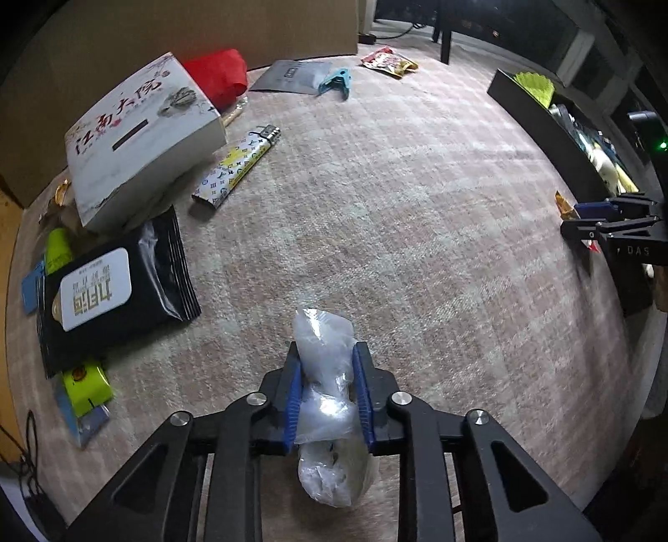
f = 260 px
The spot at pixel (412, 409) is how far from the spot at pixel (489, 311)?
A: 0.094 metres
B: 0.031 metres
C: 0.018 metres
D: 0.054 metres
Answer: A
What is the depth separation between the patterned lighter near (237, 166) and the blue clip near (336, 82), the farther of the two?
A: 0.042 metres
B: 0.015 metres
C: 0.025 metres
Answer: A
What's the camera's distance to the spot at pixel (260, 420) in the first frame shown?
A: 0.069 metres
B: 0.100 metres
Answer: A
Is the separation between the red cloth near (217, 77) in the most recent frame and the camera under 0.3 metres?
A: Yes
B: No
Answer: A
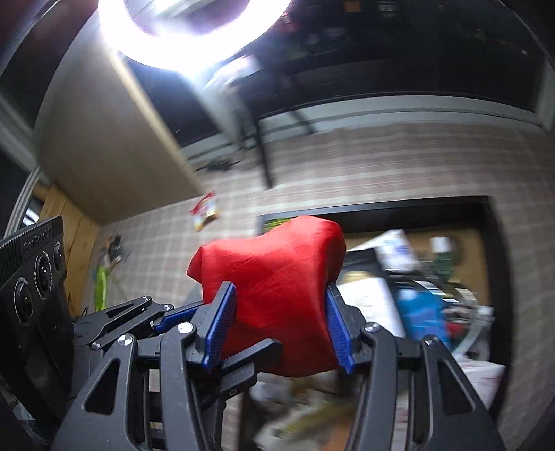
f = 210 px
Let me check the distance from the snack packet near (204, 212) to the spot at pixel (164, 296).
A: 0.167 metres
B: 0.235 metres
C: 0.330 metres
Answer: A
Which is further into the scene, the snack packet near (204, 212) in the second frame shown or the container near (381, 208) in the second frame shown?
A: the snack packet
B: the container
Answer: A
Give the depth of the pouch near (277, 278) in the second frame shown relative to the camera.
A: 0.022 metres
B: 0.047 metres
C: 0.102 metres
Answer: C
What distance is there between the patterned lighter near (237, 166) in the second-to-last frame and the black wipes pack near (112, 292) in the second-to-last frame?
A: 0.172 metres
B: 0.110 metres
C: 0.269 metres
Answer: B
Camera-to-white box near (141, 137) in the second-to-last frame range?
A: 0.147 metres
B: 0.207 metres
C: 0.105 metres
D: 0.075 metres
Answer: C
